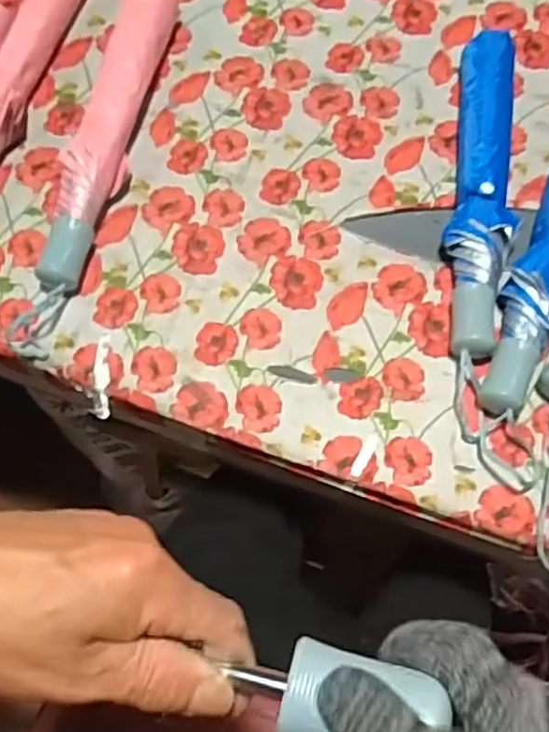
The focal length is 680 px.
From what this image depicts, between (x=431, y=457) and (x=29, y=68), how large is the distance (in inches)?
22.01

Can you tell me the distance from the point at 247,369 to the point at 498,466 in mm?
229

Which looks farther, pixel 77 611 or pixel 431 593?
pixel 431 593

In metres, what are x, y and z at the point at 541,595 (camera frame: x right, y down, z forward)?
(0.465, 0.400, 1.161)

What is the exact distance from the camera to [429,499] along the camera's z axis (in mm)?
554

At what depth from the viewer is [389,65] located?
2.430 feet

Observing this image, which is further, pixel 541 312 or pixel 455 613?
pixel 455 613

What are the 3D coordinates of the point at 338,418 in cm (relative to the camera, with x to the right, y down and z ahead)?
(5.5, 4.5, 58.3)

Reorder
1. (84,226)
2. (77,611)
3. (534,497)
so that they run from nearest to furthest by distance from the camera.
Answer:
(77,611) < (534,497) < (84,226)

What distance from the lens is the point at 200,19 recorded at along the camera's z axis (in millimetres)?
773

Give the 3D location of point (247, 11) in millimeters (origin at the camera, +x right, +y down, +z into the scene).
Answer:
(-29, -392, 778)

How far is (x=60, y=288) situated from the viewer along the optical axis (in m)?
0.612

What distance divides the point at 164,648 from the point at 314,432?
346 mm

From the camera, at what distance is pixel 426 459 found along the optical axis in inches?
22.32

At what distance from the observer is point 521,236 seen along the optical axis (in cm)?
64.6

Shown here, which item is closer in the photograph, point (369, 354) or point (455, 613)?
point (369, 354)

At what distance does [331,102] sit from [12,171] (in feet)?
1.085

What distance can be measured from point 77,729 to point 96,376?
0.924 ft

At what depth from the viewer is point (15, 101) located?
693 millimetres

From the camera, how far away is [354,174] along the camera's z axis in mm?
684

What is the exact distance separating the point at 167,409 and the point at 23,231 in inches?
9.23

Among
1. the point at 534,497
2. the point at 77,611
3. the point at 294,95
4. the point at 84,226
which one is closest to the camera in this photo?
the point at 77,611

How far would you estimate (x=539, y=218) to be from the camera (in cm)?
64.1
